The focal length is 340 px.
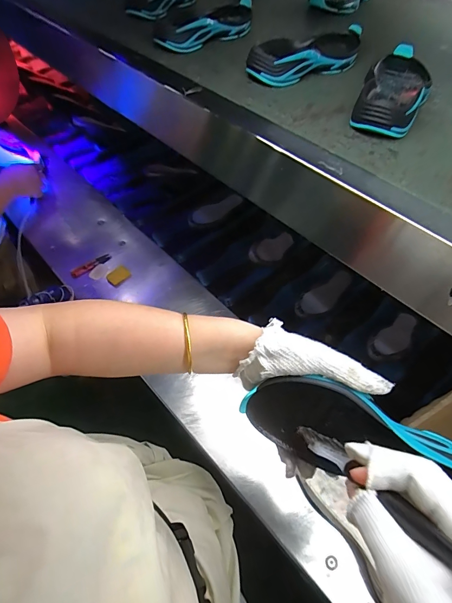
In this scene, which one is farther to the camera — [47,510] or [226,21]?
[226,21]

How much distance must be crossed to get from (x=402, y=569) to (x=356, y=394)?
0.409ft

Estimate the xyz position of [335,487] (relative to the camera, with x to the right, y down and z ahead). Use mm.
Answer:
(177, 301, 550)

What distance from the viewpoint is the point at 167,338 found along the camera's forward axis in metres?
0.32

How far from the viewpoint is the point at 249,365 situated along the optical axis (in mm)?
322

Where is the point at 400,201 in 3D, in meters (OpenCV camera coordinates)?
(0.176, -0.100, 0.341)

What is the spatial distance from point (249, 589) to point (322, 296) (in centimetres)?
91.1

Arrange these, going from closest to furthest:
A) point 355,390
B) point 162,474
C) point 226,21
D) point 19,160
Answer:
point 355,390
point 162,474
point 226,21
point 19,160

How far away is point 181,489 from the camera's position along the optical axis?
0.38 m

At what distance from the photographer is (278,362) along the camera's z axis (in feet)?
1.00

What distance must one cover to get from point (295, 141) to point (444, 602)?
1.359 ft

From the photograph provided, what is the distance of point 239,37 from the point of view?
0.61 m

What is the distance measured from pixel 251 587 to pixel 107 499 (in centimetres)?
109.5

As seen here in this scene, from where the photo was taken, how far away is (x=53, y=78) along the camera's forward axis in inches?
59.78

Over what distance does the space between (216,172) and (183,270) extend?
14.91 inches

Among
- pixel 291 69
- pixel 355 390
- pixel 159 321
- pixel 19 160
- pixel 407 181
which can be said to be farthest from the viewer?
pixel 19 160

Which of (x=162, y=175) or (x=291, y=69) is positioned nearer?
(x=291, y=69)

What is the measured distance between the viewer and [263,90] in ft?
1.61

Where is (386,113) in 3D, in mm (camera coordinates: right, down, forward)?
(188, -220, 397)

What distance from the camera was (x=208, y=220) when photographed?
3.125 ft

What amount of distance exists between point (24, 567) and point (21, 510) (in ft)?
0.08

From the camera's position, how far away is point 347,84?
49.7 cm

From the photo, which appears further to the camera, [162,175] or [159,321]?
[162,175]
